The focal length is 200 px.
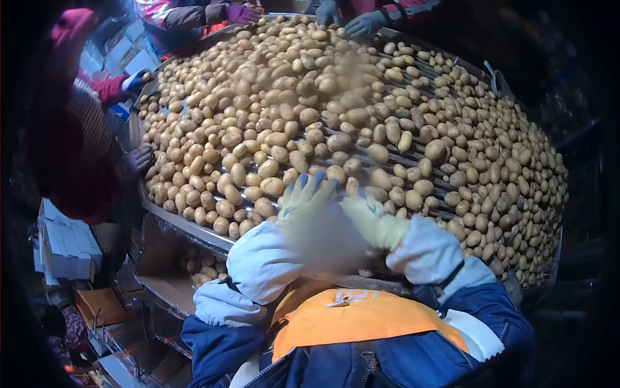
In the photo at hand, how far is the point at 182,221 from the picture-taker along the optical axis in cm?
46.1

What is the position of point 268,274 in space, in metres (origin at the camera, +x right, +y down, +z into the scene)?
(-0.065, 0.130, 0.282)

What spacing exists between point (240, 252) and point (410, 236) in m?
0.279

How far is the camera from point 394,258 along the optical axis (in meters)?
0.301

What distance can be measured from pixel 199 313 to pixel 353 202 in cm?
35.9

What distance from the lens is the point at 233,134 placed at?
504mm

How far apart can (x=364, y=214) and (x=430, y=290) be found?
0.197 meters

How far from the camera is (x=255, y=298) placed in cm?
27.5

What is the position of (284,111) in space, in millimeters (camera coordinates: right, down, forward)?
(-71, -218, 513)

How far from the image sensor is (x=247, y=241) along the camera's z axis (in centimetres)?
32.6

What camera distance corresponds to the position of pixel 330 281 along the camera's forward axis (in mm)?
414

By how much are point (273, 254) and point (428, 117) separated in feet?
1.953

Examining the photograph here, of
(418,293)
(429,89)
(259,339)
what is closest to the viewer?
(259,339)

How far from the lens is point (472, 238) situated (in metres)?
0.382

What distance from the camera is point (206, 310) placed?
24.4cm

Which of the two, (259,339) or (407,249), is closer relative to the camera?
(259,339)

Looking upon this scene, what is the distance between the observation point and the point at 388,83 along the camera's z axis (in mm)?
573

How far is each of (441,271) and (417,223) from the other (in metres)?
0.098

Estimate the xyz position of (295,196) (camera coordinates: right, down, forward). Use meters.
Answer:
(-0.030, 0.012, 0.396)

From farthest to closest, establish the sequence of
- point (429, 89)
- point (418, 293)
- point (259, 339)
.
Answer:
1. point (429, 89)
2. point (418, 293)
3. point (259, 339)

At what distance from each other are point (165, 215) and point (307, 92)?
542mm
